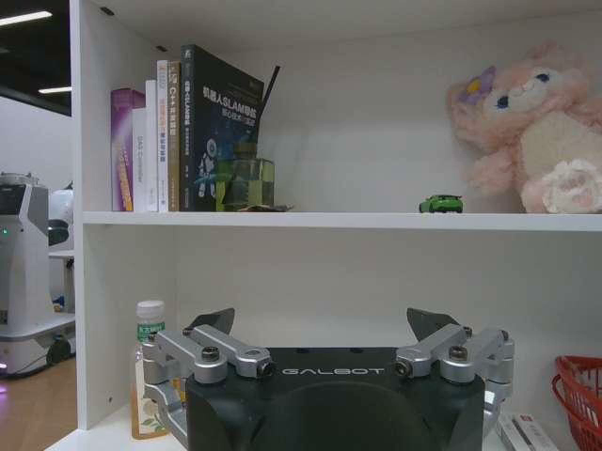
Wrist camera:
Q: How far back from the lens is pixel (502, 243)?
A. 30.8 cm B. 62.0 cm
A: B. 62.0 cm
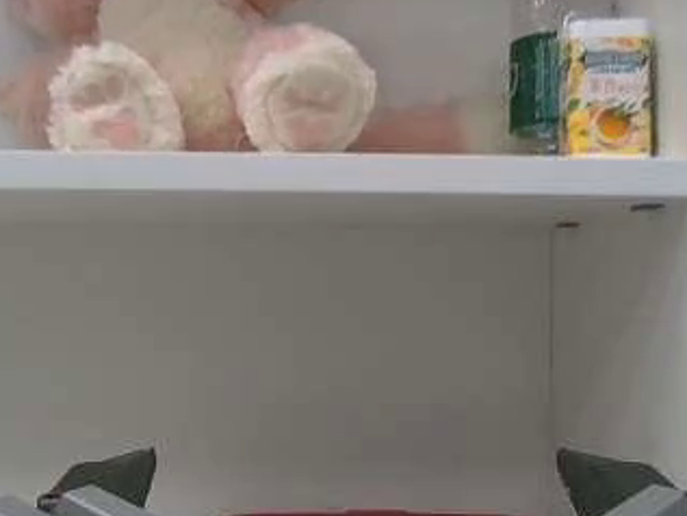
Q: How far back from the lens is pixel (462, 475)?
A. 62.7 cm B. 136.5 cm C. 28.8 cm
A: A. 62.7 cm
